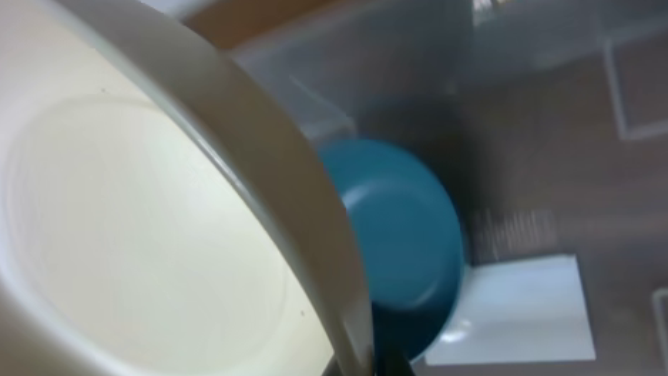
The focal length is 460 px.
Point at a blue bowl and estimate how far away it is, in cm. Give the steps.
Location: (395, 198)
Edges: (375, 141), (434, 339)
Size in the image = √((434 − 375)² + (339 − 141)²) = 207 px
True size ≈ 16.1 cm
Depth = focal length × true size ÷ size in the image = 460 × 16.1 ÷ 207 = 35.8 cm
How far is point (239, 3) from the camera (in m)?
0.49
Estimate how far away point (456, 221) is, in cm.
34.9
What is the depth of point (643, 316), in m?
0.30
